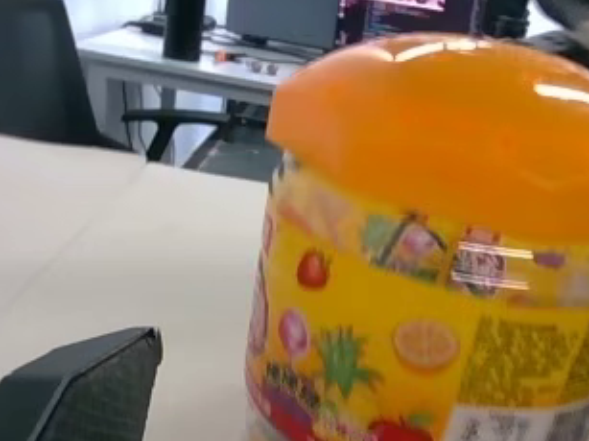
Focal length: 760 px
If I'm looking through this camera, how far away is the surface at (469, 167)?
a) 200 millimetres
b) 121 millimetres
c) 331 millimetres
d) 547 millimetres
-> a)
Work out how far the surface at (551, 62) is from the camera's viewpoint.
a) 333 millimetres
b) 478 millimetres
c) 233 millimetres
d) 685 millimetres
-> c)
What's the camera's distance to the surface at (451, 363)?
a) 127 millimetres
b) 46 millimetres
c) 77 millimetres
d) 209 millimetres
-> d)
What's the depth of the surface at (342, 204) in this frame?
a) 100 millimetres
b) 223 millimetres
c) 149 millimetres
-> b)
